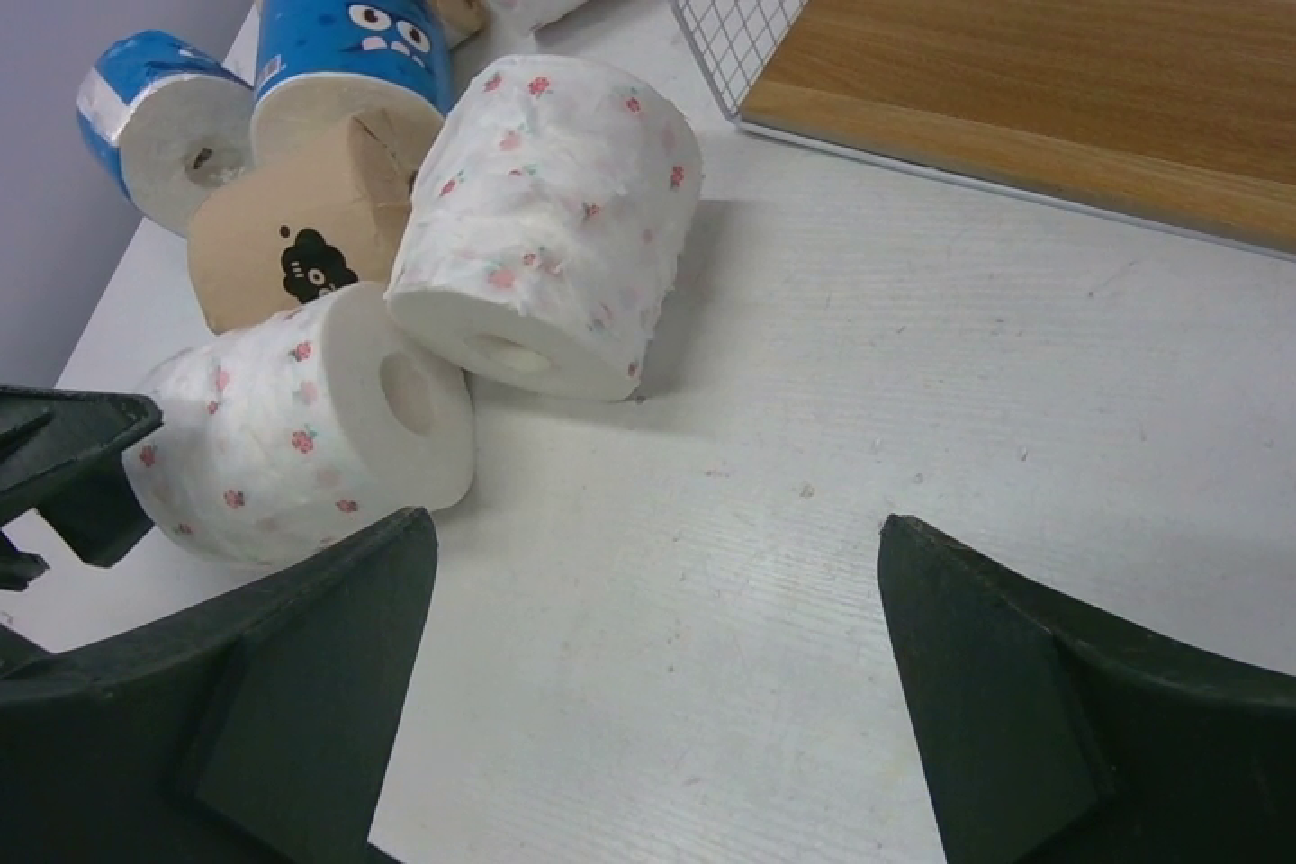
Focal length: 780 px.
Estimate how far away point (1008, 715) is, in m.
0.093
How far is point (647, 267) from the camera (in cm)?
32.2
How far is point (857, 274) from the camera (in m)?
0.338
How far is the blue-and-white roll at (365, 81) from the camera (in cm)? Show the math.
Real size ≈ 9.9 cm
Opposite edges: (257, 78), (450, 85)
Apparent size = √((450 − 257)² + (85 − 78)²) = 193 px
Distance from the camera = focal length × real size / apparent size = 780 × 9.9 / 193 = 40.0 cm
